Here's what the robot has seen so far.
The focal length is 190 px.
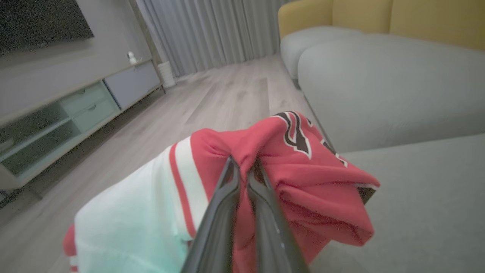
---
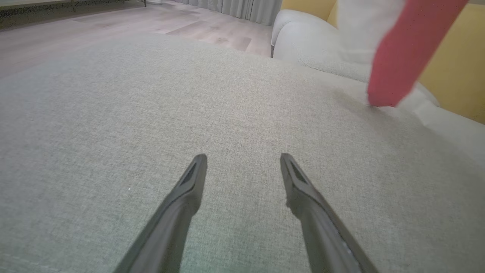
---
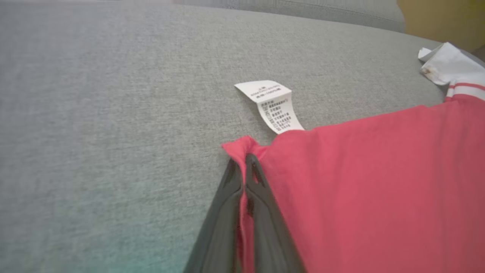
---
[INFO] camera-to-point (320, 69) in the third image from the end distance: 0.89 m
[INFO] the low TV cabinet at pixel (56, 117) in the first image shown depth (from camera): 1.32 m
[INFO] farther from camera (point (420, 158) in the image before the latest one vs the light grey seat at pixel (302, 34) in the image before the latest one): the light grey seat at pixel (302, 34) in the image before the latest one
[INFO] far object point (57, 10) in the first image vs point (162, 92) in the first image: point (162, 92) in the first image
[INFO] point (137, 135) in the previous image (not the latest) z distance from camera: 0.17 m
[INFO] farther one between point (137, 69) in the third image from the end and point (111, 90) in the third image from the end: point (137, 69) in the third image from the end
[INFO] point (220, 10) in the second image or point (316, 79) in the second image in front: point (316, 79) in the second image
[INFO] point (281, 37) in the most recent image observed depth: 0.19 m
